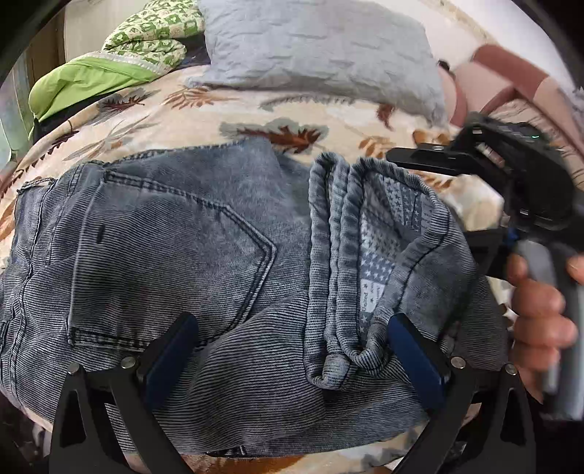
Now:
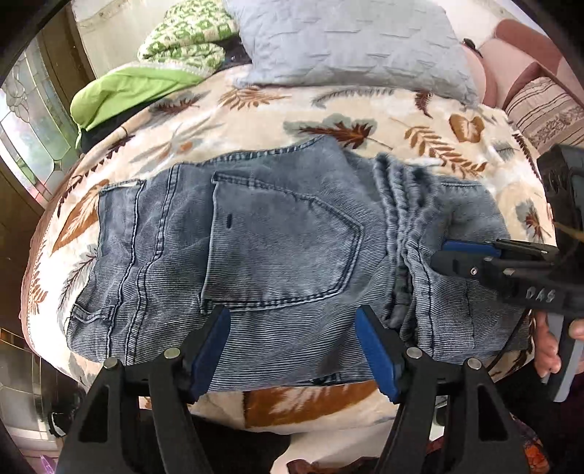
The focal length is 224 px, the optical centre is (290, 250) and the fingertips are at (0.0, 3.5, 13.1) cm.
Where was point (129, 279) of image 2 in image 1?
[17, 294]
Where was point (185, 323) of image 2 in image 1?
[54, 353]
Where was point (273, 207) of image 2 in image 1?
[165, 216]
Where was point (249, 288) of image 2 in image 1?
[122, 322]
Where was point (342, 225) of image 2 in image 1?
[251, 244]
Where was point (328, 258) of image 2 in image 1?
[223, 288]
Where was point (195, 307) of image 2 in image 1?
[63, 335]
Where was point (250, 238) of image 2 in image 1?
[126, 257]
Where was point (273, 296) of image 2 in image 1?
[150, 336]
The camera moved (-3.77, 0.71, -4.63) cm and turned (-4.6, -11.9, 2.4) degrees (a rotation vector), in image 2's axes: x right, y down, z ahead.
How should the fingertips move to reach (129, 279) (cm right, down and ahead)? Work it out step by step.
In image 1: (17, 294)
Lens distortion: too large to triangulate
Estimated depth ≈ 14.1 cm
Right of the camera ≈ -12.6 cm
Down from the camera ≈ 2.3 cm
Offset = (right, down, depth) - fingertips = (-12.6, 2.3, 14.1) - (0.0, 3.5, 13.1) = (-12.6, -1.2, 1.0) cm
Is that point where the fingertips would close? no
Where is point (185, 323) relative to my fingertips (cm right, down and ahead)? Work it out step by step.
In image 1: (54, 353)
Lens distortion: too large to triangulate
Estimated depth ≈ 12.7 cm
Right of the camera ≈ -6.8 cm
Down from the camera ≈ 4.7 cm
Offset = (right, down, depth) - fingertips = (-6.8, 4.7, 12.7) - (0.0, 3.5, 13.1) = (-6.8, 1.2, -0.4) cm
Is that point where the fingertips would close? no
